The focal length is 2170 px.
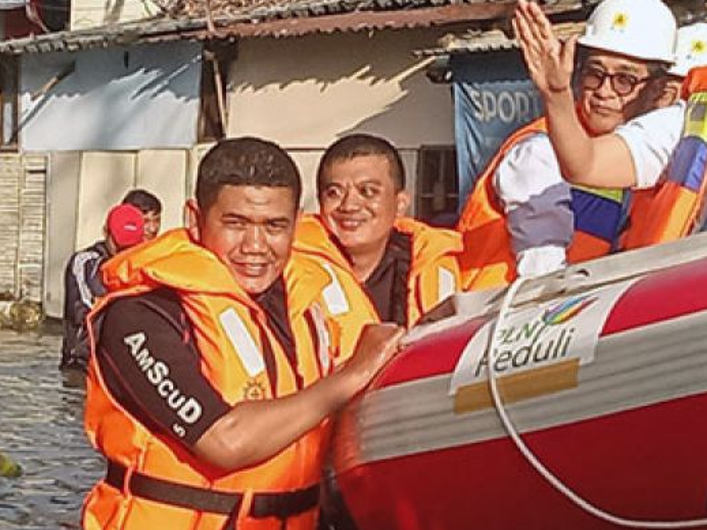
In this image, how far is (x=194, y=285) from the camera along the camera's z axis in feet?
19.7

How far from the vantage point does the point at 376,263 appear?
701 centimetres

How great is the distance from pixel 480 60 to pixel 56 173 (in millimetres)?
7422

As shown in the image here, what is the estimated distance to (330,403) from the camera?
19.7 ft

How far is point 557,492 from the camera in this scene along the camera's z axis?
5.56 metres

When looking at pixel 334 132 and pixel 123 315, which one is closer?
pixel 123 315

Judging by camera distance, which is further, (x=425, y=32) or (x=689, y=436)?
(x=425, y=32)

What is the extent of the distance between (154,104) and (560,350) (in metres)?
15.3

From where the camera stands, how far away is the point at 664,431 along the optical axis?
523 cm

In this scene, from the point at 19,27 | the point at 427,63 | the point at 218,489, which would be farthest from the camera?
the point at 19,27

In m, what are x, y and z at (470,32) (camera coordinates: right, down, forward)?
(0.89, -1.78, 16.63)

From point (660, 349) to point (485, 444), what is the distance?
2.20 feet

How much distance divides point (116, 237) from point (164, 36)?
5976 millimetres

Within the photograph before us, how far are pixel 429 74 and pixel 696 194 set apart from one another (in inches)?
402

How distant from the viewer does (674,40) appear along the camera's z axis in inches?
278

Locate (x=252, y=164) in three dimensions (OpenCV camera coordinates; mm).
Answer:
(-280, -280, 6027)

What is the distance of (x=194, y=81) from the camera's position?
65.3 feet

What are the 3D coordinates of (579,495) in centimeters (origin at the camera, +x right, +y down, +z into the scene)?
(57, 58, 548)

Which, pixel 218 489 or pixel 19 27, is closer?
pixel 218 489

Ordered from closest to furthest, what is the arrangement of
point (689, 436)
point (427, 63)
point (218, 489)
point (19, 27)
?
point (689, 436) < point (218, 489) < point (427, 63) < point (19, 27)

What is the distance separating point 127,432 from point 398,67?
39.4ft

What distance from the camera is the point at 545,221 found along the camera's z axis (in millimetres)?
7014

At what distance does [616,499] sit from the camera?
5.42 meters
